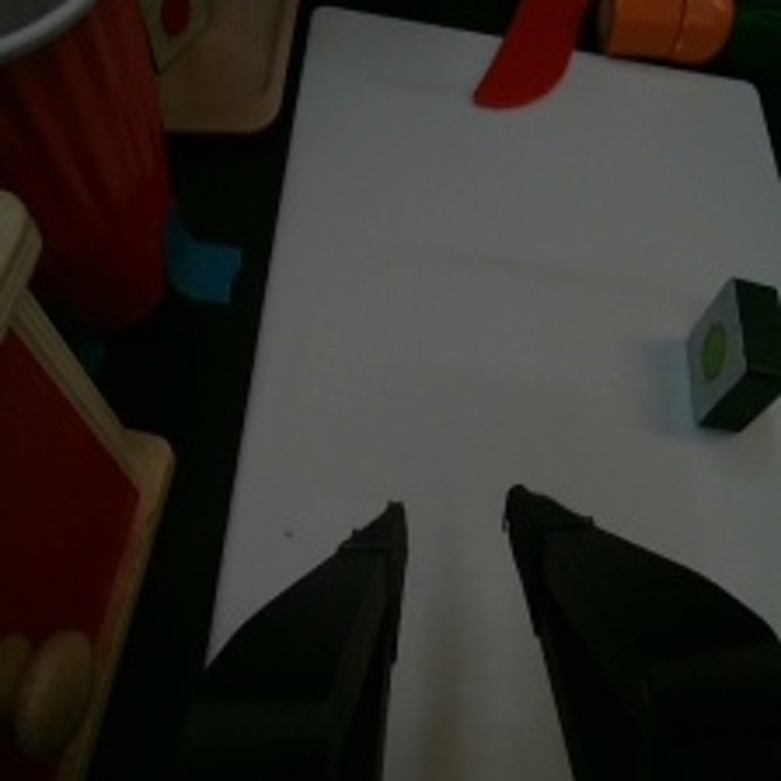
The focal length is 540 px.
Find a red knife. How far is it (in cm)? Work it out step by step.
Location: (535, 54)
Endpoints: (508, 33), (568, 62)
Size in pixels = √((568 - 508)² + (62 - 33)²) = 67 px
Physical size ≈ 3.8 cm
Depth = focal length · physical size / size in pixels = 540 · 3.8 / 67 = 30.6 cm
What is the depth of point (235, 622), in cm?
19.1
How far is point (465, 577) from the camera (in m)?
0.206
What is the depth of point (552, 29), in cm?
32.4
